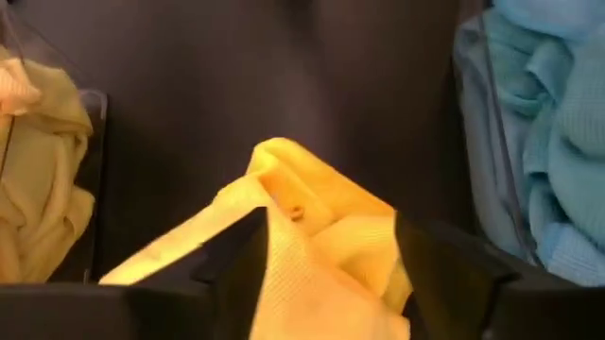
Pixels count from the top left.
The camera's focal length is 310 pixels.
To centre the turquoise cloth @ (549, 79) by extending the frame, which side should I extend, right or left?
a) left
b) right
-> b)
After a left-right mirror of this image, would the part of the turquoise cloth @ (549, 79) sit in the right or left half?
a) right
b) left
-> b)
